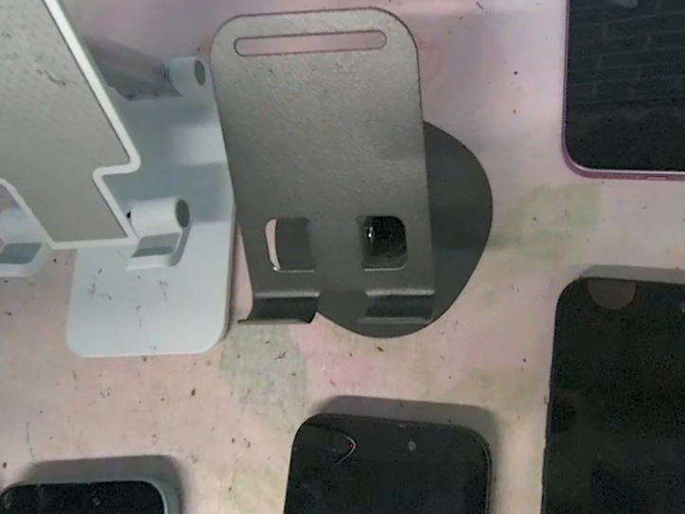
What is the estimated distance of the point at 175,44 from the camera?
30.2cm

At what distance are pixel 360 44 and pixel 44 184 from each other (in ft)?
0.378

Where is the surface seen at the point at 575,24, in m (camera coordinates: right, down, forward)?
(0.093, -0.086, 0.240)

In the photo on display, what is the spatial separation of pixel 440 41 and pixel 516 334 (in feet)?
0.389

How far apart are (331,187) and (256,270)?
36mm

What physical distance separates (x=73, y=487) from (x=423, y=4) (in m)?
0.224

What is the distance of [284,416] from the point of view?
24.7cm

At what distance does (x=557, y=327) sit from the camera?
0.216 metres

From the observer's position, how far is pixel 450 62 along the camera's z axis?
10.21 inches

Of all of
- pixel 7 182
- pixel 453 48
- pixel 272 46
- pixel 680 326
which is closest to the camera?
pixel 272 46

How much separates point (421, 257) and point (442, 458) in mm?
70

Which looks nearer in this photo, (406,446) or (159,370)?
(406,446)

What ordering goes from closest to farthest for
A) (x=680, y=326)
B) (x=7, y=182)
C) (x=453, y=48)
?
(x=680, y=326), (x=7, y=182), (x=453, y=48)

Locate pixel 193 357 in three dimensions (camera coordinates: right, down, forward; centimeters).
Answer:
(-5.4, 3.7, 26.3)

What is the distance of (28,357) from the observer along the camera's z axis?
28.5 cm

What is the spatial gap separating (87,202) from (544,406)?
16.6cm

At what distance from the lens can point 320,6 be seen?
0.284 meters

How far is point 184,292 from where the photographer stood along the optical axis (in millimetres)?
263

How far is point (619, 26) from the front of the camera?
234mm

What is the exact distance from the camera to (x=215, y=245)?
0.264 m

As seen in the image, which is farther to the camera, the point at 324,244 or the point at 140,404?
the point at 140,404

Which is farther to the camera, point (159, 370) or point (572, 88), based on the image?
point (159, 370)

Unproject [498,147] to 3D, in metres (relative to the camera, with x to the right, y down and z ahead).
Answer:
(0.063, -0.040, 0.245)
